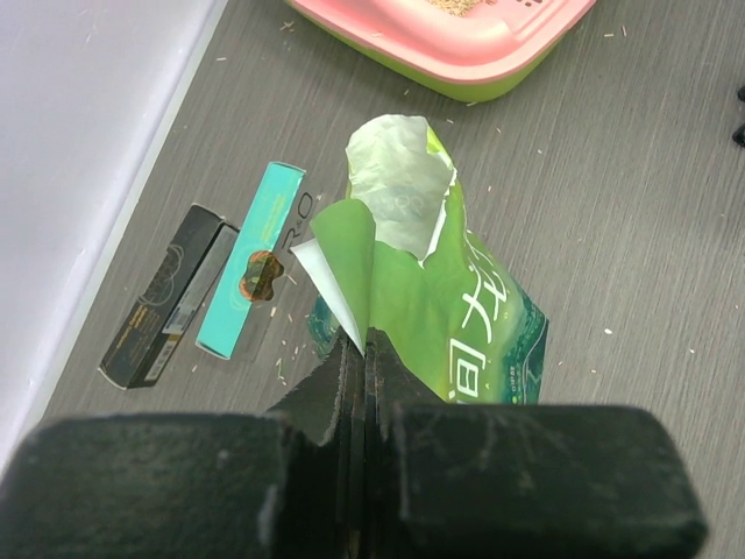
For a two-finger grasp, how wide is the black box at pixel (158, 319)?
A. 3.0 inches B. 1.3 inches C. 2.0 inches
=> C
How far from the black box at pixel (158, 319) is the teal box at pixel (252, 268)?
A. 4.2 inches B. 2.4 inches C. 12.9 inches D. 7.3 inches
=> A
longest dimension the black box at pixel (158, 319)
A. 7.3 inches B. 11.6 inches
=> A
How far away from the viewer does the green bag at pixel (394, 262) sit?
A. 7.2 inches B. 12.5 inches C. 37.9 inches D. 21.8 inches
=> A
